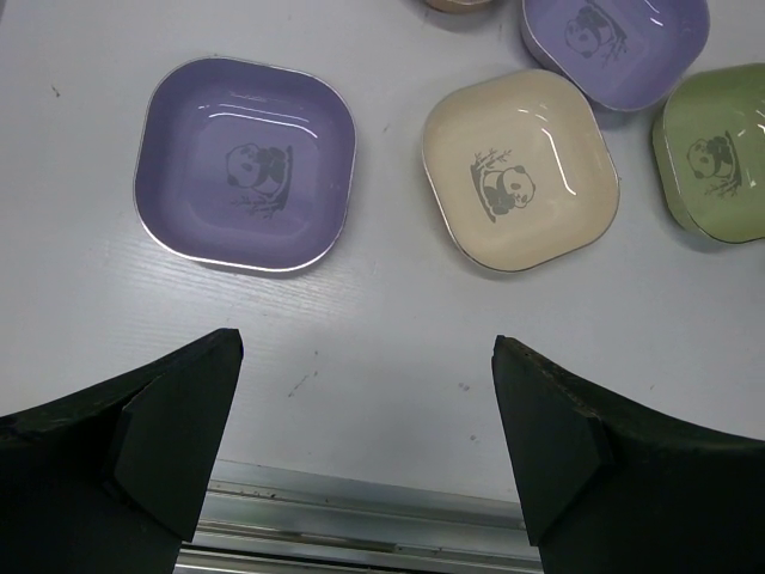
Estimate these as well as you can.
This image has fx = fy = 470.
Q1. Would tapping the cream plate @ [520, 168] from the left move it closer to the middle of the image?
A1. No.

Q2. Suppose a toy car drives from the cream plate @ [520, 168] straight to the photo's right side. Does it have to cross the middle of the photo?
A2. No.

